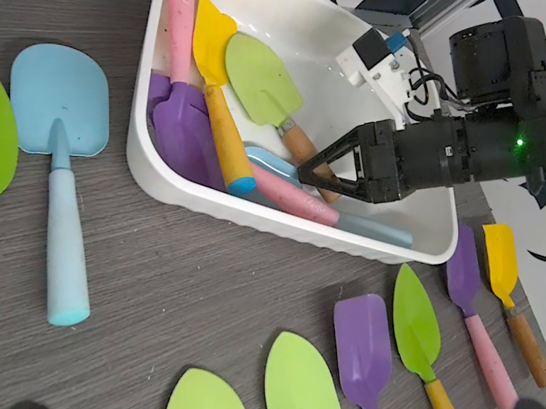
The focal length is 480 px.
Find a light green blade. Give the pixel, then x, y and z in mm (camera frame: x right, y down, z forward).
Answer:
[261,81], at (-11, -121, 483)

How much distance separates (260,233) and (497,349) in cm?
35.3

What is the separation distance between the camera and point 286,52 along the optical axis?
538mm

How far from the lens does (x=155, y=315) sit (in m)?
0.370

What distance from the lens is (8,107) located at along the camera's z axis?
0.332 m

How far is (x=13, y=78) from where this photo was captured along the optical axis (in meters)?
0.342

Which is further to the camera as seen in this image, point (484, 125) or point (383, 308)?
point (383, 308)

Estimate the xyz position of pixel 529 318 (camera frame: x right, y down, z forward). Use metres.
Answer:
(0.350, 0.142, 0.668)

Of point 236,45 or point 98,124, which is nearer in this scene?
point 98,124

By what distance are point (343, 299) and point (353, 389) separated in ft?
0.256

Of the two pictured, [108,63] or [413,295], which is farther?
[413,295]

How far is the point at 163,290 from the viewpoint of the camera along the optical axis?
379 millimetres

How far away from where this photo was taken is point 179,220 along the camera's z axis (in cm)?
40.5

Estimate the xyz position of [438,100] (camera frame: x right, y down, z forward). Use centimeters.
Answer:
(16.0, -9.6, 45.7)

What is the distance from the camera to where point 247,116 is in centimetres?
47.4

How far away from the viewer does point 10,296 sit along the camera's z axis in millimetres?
317

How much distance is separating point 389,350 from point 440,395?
0.077 m

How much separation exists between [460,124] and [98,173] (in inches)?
11.67
